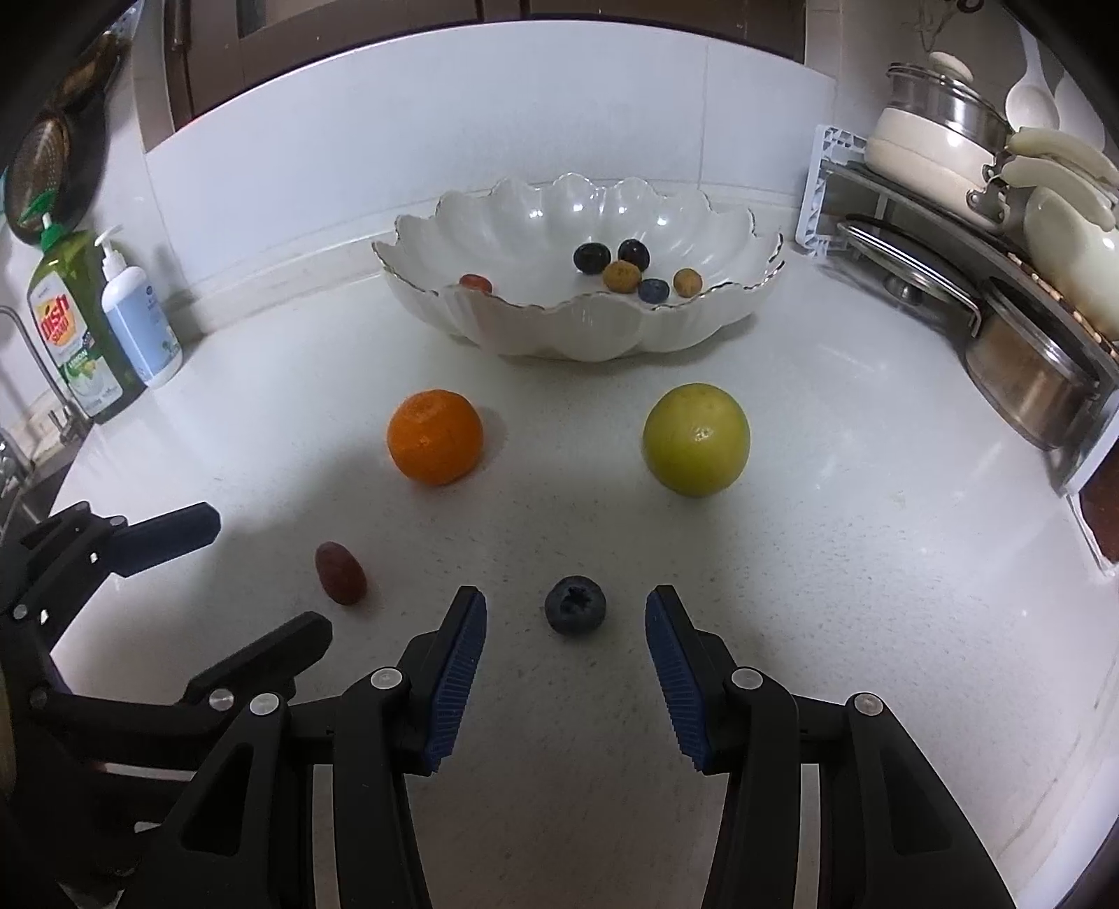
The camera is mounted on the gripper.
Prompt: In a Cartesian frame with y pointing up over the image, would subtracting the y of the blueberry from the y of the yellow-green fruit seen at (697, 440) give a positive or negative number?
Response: Positive.

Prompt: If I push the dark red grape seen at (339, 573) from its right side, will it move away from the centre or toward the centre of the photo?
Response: Away from the centre.

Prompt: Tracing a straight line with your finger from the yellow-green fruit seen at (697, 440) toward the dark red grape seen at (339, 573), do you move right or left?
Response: Left.

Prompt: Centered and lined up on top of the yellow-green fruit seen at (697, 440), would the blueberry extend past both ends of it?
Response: No.

